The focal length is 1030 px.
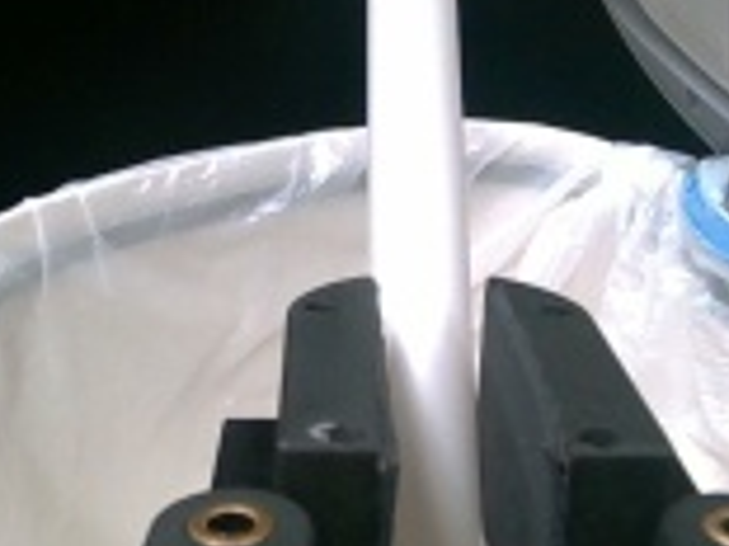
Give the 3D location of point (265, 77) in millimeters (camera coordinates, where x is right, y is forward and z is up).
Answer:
(-103, 1056, 201)

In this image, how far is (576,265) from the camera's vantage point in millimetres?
275

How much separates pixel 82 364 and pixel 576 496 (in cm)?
22.3

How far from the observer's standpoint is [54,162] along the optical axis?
3.451 feet

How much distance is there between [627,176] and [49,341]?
0.158 metres

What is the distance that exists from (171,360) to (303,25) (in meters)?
0.791

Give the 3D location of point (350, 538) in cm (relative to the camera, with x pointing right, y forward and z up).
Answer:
(-0.1, 7.6, -2.0)

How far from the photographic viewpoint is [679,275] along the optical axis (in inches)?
9.78

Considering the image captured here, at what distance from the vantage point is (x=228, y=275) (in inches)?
11.41

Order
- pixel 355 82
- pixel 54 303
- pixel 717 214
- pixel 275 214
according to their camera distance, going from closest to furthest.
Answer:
pixel 717 214, pixel 54 303, pixel 275 214, pixel 355 82

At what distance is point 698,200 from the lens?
24.9 centimetres

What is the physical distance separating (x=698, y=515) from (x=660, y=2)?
8.72 inches

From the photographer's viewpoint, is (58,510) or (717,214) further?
(58,510)

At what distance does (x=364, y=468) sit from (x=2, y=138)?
1.026m

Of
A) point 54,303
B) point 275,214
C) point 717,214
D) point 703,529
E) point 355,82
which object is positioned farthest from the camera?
point 355,82

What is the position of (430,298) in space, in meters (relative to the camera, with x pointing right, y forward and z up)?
(0.007, 0.109, -0.003)

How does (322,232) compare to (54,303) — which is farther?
(322,232)

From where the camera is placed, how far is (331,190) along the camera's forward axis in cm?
28.8

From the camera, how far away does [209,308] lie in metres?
0.293

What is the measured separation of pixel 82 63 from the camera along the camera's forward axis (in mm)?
996

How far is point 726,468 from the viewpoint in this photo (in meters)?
0.230

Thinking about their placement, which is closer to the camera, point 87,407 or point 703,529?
point 703,529

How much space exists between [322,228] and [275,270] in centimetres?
1.8
